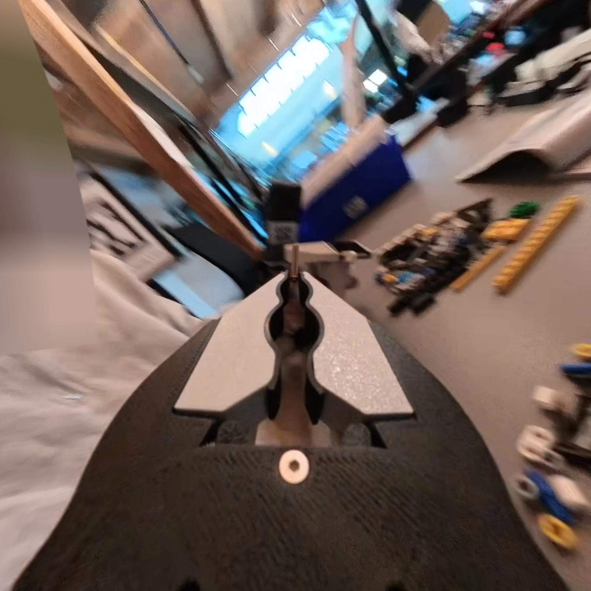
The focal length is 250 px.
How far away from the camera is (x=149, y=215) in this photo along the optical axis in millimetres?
4194

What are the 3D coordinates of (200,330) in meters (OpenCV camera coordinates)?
(-0.034, 0.013, 0.090)

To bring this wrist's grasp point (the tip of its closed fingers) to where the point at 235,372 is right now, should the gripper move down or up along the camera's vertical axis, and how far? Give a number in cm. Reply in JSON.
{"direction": "down", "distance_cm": 3.7}

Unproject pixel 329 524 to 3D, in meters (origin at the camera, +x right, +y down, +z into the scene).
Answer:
(0.006, 0.039, 0.043)

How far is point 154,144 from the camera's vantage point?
1.715 m

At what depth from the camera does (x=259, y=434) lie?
0.235 m

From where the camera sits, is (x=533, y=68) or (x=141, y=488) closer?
(x=141, y=488)

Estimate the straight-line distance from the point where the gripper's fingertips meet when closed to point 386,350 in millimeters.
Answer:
83

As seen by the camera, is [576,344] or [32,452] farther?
[32,452]

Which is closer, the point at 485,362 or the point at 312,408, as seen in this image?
the point at 312,408

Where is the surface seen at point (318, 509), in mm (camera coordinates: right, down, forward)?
(4, 38, 44)

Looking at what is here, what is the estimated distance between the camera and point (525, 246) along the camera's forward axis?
0.630 ft

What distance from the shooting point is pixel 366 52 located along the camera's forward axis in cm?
477.7

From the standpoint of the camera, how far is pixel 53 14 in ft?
4.940

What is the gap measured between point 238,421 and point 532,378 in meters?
0.158

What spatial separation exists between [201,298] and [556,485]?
15.155ft

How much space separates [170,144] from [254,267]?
58.56 inches

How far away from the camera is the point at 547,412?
0.119 meters

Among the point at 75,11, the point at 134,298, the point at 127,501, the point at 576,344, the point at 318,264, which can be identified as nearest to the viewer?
the point at 127,501

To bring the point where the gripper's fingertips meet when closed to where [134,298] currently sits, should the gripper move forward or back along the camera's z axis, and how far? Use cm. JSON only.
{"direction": "forward", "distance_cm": 18.9}

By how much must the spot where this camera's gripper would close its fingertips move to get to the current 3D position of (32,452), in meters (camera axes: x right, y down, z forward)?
(-0.173, 0.118, 0.011)

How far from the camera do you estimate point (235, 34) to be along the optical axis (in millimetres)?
4421

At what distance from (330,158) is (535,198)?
14.97 inches

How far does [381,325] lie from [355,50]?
1.339 meters

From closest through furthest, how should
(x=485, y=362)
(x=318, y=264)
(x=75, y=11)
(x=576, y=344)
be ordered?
(x=576, y=344) → (x=485, y=362) → (x=318, y=264) → (x=75, y=11)

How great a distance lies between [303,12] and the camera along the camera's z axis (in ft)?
15.711

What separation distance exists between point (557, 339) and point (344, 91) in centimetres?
157.8
